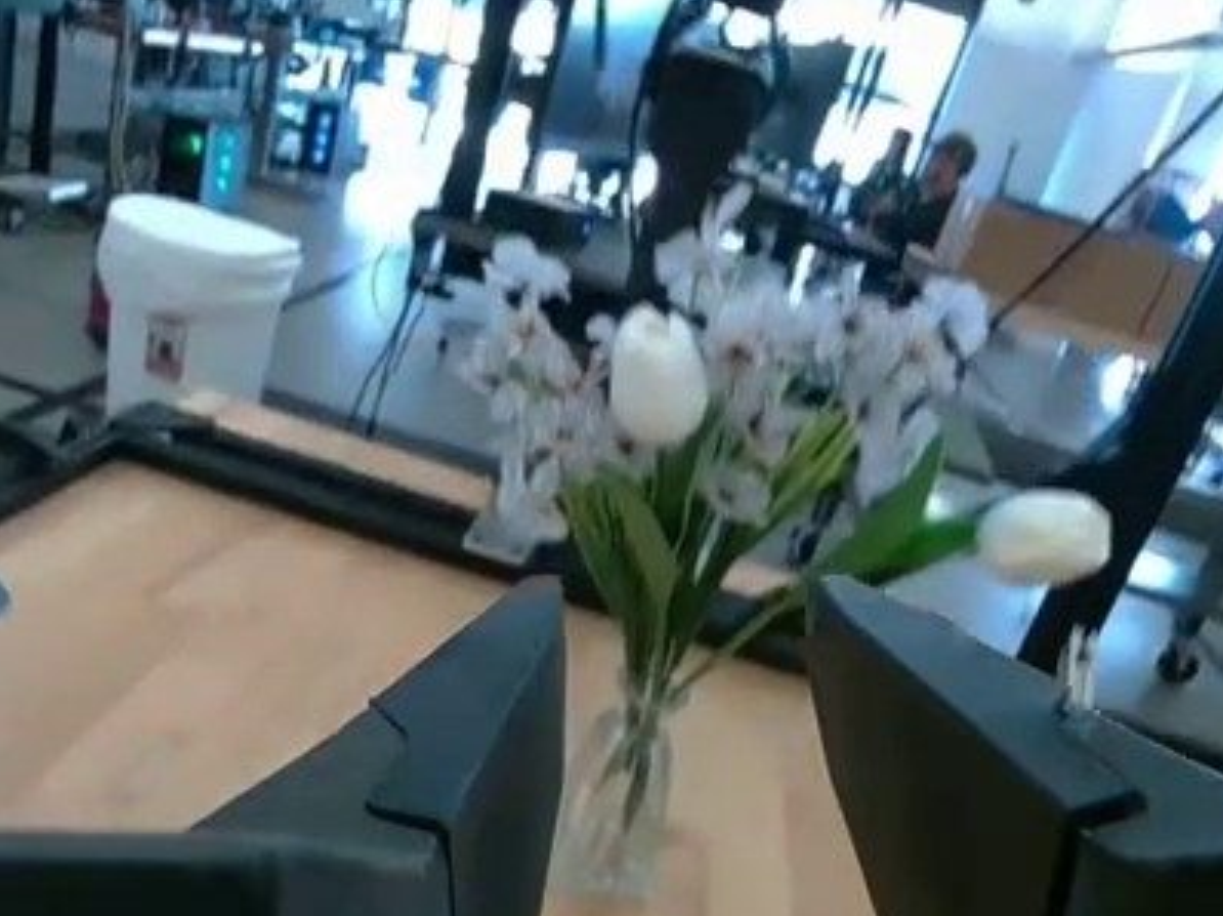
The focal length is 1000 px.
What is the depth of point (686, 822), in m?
0.575
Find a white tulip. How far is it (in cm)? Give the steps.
Location: (656, 348)
Edges: (657, 311), (657, 444)
Size in pixels = 444 - 311 = 133 px
Actual size ≈ 4.6 cm
Depth = focal length × actual size / size in pixels = 1000 × 4.6 / 133 = 34.6 cm
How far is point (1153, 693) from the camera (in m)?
2.710
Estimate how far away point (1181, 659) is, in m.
2.982
